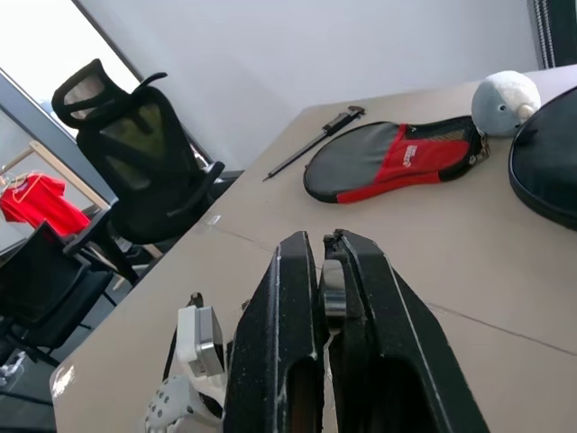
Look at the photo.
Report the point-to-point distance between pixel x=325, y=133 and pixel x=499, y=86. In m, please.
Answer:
About 0.341 m.
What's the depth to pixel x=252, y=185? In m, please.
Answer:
About 0.742 m.
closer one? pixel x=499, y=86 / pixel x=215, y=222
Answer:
Pixel x=499, y=86.
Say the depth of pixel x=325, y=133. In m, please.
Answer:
About 0.702 m.
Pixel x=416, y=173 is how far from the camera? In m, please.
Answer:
About 0.453 m.
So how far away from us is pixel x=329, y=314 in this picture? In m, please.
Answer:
About 0.063 m.
